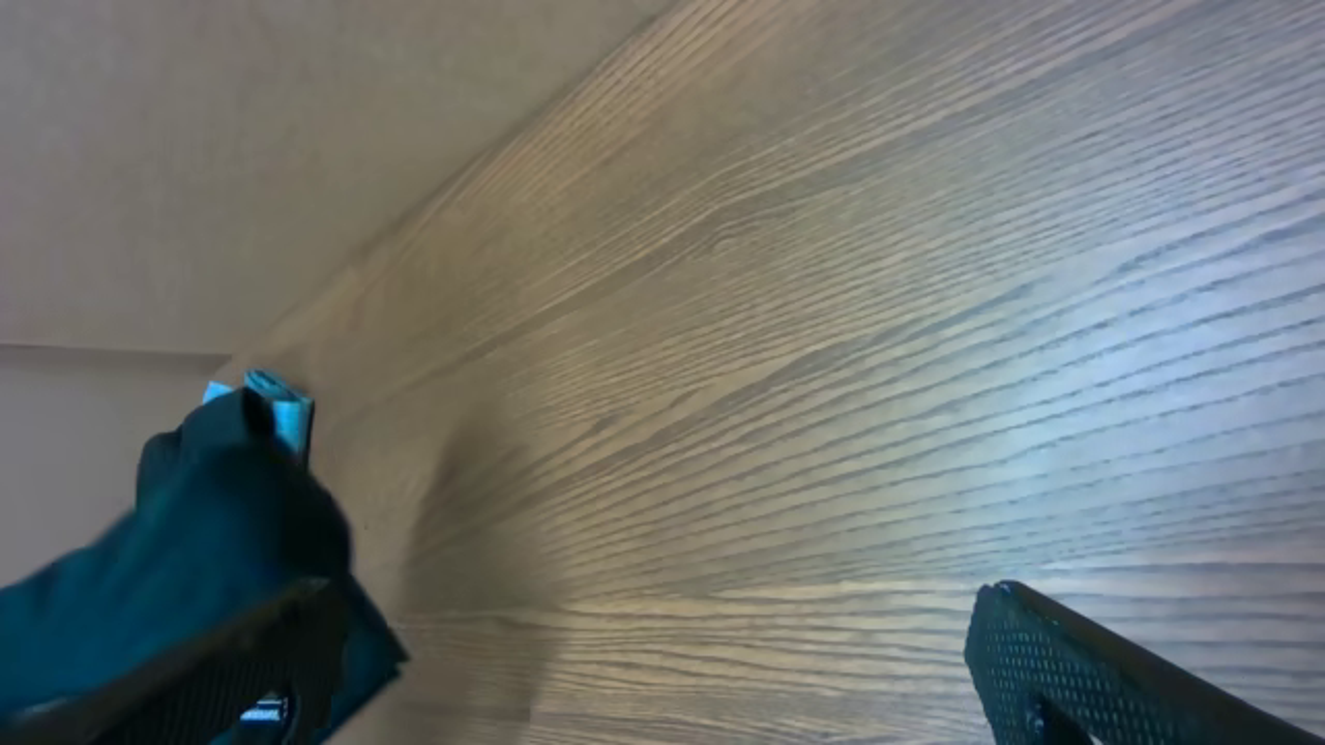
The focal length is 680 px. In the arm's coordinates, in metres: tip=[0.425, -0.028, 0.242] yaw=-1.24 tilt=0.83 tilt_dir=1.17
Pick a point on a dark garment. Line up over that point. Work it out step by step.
Dark garment: at (237, 528)
Spot straight below the gripper: (1026, 492)
Gap right in the picture ~ -0.332 m
Gap up in the picture ~ -0.029 m
Picture right, in the arm's axes = (cos(yaw), sin(yaw)) = (cos(-1.24), sin(-1.24)) = (0.325, -0.946)
Picture up, in the arm's axes = (-sin(yaw), cos(yaw)) = (0.946, 0.325)
Move = gap right * picture right + gap up * picture up = -0.332 * (0.325, -0.946) + (-0.029) * (0.946, 0.325) = (-0.135, 0.305) m
Target = tip + move = (0.425, -0.028) + (-0.135, 0.305) = (0.290, 0.277) m
Distance to move = sqrt((-0.135)**2 + 0.305**2) = 0.334 m
Lined up before moving (within 0.02 m)? 0.334 >= 0.02, so no
